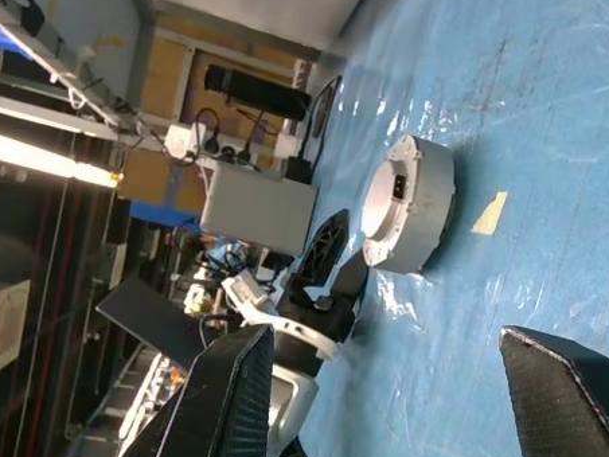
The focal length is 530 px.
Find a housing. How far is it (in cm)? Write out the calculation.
Position in the image: (406, 204)
Opposite edges: (389, 270), (426, 139)
Size in the image = √((426 − 389)² + (270 − 139)²) = 136 px
True size ≈ 8.6 cm
Depth = focal length × true size ÷ size in the image = 530 × 8.6 ÷ 136 = 33.5 cm
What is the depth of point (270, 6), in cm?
91.6
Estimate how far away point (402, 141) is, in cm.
34.3
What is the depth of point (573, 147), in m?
0.247
